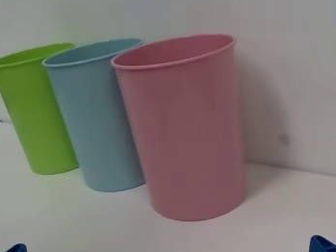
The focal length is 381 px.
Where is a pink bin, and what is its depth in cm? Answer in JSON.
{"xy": [189, 123], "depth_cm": 46.0}
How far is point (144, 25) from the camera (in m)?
0.643
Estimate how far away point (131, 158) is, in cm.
61.2
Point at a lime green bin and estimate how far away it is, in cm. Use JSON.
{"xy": [37, 107], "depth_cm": 67.6}
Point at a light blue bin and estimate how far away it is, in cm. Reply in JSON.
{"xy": [103, 112], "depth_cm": 57.1}
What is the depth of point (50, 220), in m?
0.588
